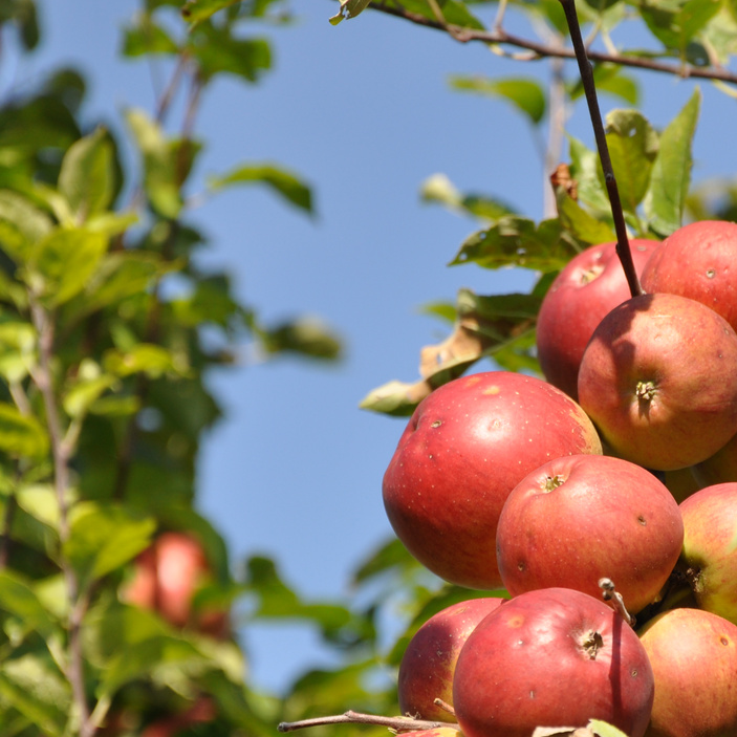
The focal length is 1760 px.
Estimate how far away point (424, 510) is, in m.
0.608
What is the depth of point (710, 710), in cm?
55.4
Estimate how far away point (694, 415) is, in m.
0.595
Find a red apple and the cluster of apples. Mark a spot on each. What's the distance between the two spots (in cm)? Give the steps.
Red apple: at (475, 467), depth ≈ 59.9 cm
Cluster of apples: at (633, 616), depth ≈ 59.2 cm
Difference across the image ≈ 7.4 cm
Depth difference = 59.9 - 59.2 = 0.7 cm
Straight-line distance = √(difference across the image² + depth difference²) = √(7.4² + 0.7²) = 7.4 cm
